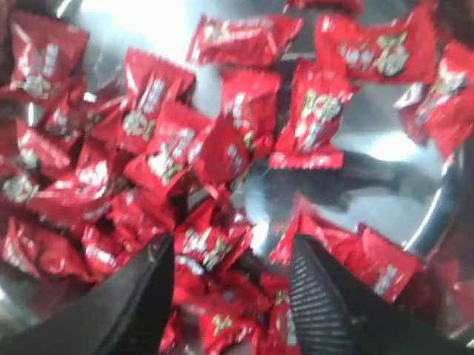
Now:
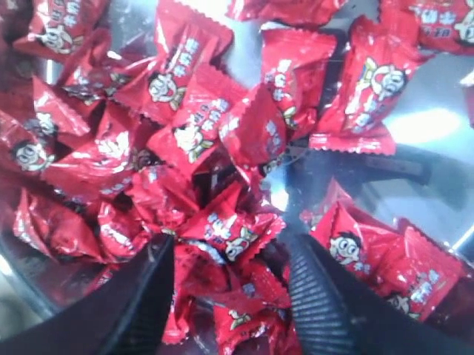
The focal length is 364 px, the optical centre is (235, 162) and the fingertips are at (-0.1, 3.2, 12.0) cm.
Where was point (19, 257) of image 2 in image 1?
[9, 281]
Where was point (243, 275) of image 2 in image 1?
[222, 283]
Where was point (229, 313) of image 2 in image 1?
[212, 319]
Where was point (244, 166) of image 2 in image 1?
[213, 185]
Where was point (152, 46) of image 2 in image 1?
[123, 88]
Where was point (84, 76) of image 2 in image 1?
[62, 116]
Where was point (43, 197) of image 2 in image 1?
[29, 224]
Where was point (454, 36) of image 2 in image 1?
[375, 69]
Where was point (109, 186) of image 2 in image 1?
[91, 211]
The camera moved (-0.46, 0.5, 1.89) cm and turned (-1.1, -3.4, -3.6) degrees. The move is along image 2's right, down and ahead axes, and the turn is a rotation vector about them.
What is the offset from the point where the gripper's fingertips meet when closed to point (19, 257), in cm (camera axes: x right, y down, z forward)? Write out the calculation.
Match in image 1: (9, 281)
Lens distortion: small
Without the rotation = (9, 281) rotated by (1.1, 3.4, 3.6) degrees = (33, 256)
Parallax in x = 33 - 19 = 14 px
Pixels from centre = 33 - 235 = -202 px
Depth = (focal length * move right - pixels from centre * move ahead) / parallax = (364 * (-0.46) - (-202) * 1.89) / 14 = (-167.44 - (-381.78)) / 14 = 214.34 / 14 = 15.3 cm
Right of the camera = (x - centre x) * depth / focal length = (19 - 235) * 15.3 / 364 = -9.1 cm
Down from the camera = (y - centre y) * depth / focal length = (257 - 162) * 15.3 / 364 = 4.0 cm
Offset = (right, down, depth) - fingertips = (-9.1, 4.0, 15.3) - (-0.1, 3.2, 12.0) = (-9.0, 0.8, 3.3) cm
If I closed now, would that point be between the fingertips? no
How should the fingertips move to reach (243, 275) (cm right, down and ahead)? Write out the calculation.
Match in image 1: (222, 283)
Lens distortion: small
Without the rotation = (222, 283) rotated by (1.1, 3.4, 3.6) degrees = (236, 275)
Parallax in x = 236 - 243 = -7 px, too small to triangulate
Estimated depth: about 15.0 cm
Right of the camera = (x - centre x) * depth / focal length = (243 - 235) * 15.0 / 364 = 0.3 cm
Down from the camera = (y - centre y) * depth / focal length = (275 - 162) * 15.0 / 364 = 4.7 cm
Offset = (right, down, depth) - fingertips = (0.3, 4.7, 15.0) - (-0.1, 3.2, 12.0) = (0.4, 1.5, 3.0) cm
If I closed now, would that point be between the fingertips? no
